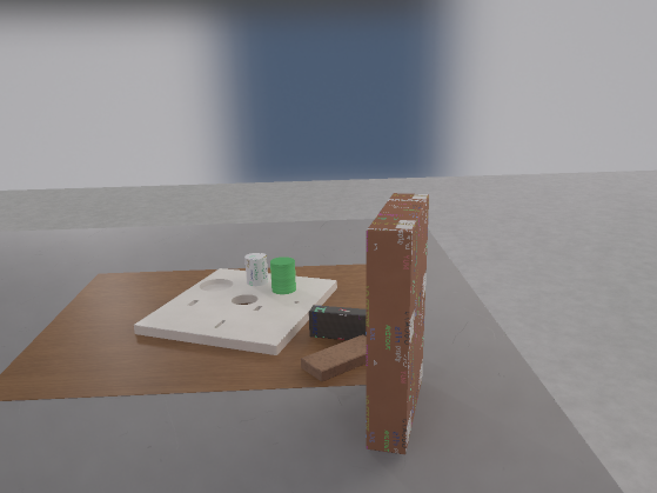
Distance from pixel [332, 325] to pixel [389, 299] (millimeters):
205
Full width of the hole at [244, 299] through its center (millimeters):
29
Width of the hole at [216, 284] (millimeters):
39
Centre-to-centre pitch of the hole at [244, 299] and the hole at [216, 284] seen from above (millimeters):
62
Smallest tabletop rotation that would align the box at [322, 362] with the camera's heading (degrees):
53
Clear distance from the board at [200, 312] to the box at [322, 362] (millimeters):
34
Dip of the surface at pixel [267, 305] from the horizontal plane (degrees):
0
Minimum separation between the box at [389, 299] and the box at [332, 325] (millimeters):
62
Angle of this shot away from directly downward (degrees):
72
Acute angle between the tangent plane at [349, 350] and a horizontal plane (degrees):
0
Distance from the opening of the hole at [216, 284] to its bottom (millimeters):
6
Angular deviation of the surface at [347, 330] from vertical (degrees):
0
